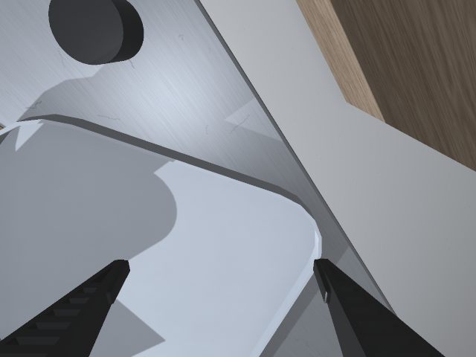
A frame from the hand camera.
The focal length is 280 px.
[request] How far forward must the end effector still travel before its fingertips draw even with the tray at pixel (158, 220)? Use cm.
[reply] 7.6 cm
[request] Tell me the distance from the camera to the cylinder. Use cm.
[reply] 13.6 cm
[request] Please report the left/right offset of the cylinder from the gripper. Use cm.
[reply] left by 6.0 cm
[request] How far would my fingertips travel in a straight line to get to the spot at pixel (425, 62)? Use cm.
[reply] 41.8 cm
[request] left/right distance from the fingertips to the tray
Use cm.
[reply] left by 5.4 cm
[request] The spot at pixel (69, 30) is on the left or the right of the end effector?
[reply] left
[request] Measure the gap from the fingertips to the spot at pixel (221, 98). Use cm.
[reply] 10.4 cm
